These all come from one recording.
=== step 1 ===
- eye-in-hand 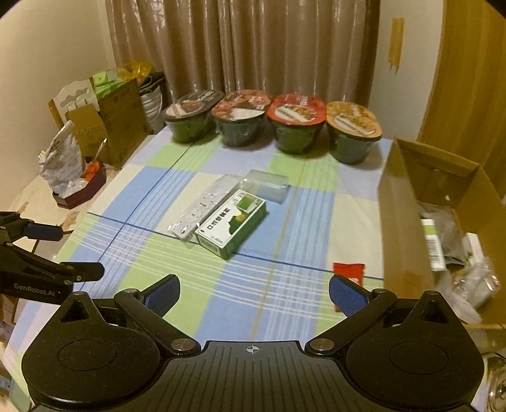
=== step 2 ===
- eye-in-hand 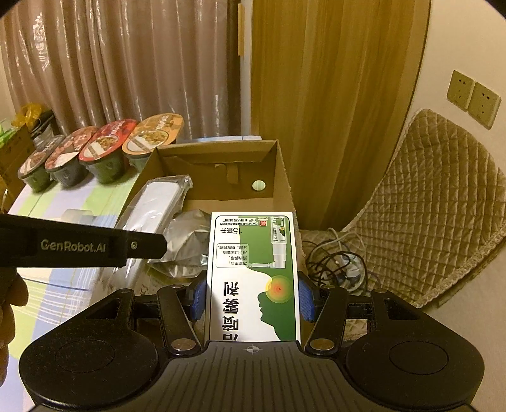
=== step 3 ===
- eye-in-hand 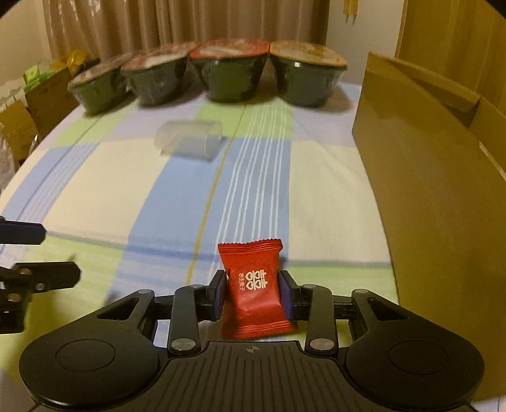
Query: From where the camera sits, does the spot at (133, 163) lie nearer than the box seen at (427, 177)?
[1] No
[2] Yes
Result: [1] No
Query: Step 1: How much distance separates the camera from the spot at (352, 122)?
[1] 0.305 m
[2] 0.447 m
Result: [2] 0.447 m
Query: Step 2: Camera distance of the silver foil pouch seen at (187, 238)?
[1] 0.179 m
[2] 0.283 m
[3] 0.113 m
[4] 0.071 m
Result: [2] 0.283 m
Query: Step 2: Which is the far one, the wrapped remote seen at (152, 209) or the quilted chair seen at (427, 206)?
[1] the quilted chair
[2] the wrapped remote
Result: [1] the quilted chair
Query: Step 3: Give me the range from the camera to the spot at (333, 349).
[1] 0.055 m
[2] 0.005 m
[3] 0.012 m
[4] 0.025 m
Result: [1] 0.055 m
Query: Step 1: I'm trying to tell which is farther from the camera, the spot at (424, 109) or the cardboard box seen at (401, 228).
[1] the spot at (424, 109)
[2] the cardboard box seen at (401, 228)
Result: [1] the spot at (424, 109)
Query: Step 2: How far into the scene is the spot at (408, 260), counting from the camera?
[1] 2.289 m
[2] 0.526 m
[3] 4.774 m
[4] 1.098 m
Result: [2] 0.526 m
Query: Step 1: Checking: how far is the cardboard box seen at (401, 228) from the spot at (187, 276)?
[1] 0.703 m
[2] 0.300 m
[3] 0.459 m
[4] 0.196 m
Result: [2] 0.300 m
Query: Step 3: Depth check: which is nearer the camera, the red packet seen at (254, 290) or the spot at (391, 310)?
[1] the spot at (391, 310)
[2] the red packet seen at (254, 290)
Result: [1] the spot at (391, 310)
